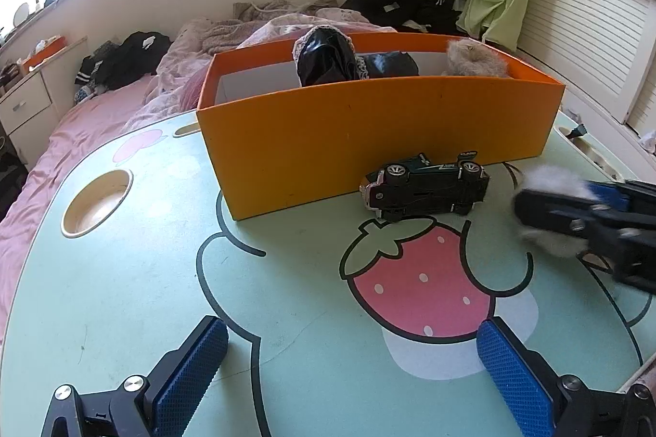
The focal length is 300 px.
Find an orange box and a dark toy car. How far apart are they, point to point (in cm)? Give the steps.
Orange box: at (377, 138), depth ≈ 14.6 cm
Dark toy car: at (425, 191), depth ≈ 14.7 cm
Offset across the image ≈ 3.6 cm
Depth offset = 14.7 − 14.6 = 0.1 cm
Distance = √(offset across the image² + depth offset²) = √(3.6² + 0.1²) = 3.6 cm
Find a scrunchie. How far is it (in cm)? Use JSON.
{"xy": [552, 186], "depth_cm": 12.3}
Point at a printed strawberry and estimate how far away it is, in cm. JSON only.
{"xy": [420, 273], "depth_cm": 13.7}
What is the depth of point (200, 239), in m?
0.150
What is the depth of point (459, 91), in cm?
13.6
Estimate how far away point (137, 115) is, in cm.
51.0
